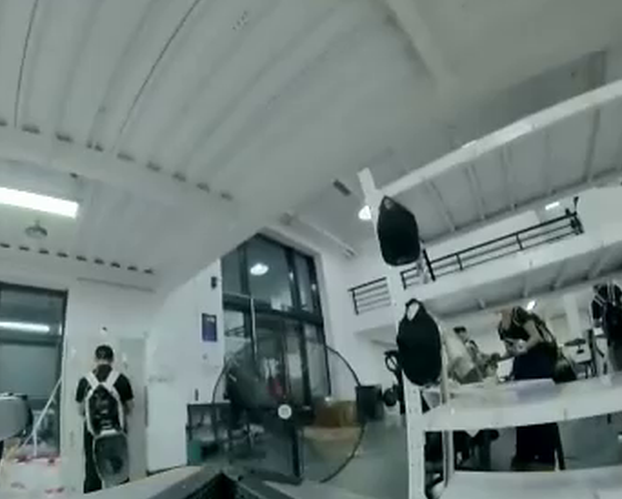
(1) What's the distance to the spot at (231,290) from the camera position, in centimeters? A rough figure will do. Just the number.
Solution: 513
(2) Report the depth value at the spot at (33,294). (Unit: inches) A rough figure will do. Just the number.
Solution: 89
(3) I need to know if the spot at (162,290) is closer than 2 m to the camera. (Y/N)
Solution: N
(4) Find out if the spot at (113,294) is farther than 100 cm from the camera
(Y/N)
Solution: Y
